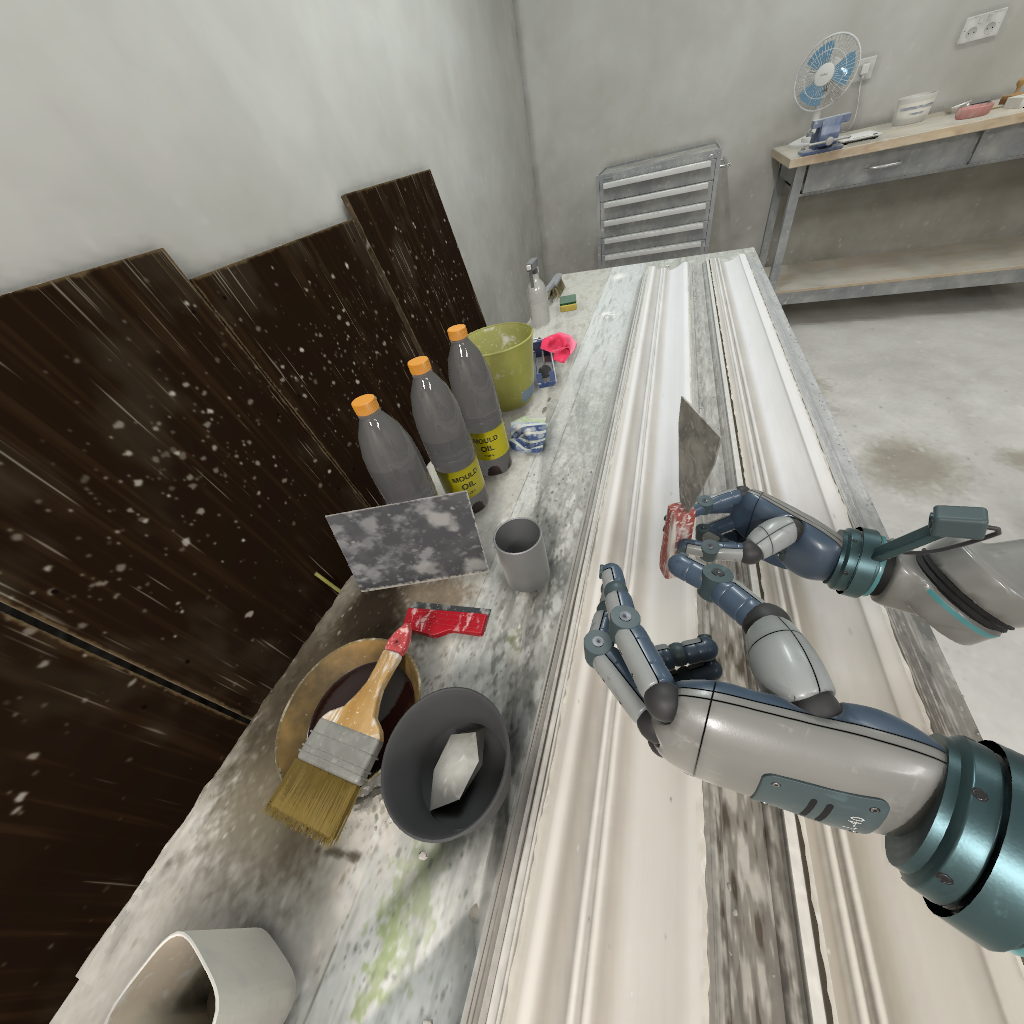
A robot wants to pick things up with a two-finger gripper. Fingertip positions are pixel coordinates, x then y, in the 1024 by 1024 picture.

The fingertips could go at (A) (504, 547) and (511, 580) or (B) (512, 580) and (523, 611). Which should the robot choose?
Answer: A

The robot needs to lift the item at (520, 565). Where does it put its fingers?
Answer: [[497, 570], [553, 551]]

